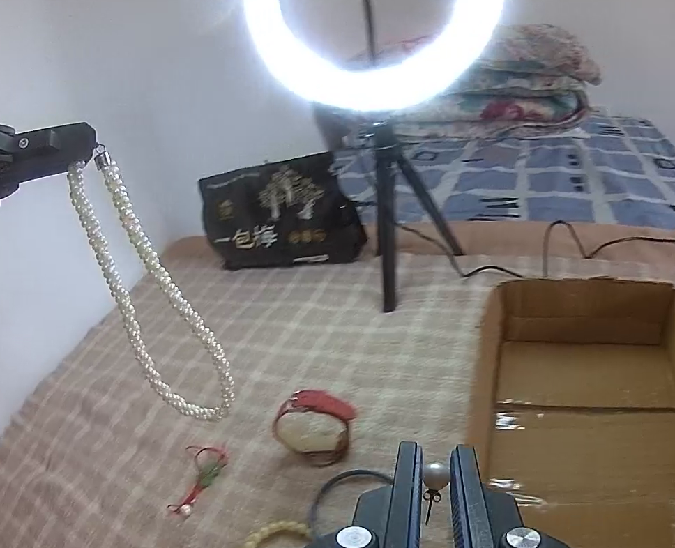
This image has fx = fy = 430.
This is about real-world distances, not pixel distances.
the spot at pixel (514, 366) ↔ the spot at pixel (550, 396) distance - 4.5 cm
depth gap the spot at pixel (607, 19) vs the spot at pixel (550, 396) - 80.7 cm
sensor-to-spot at pixel (182, 123) distance - 80.7 cm
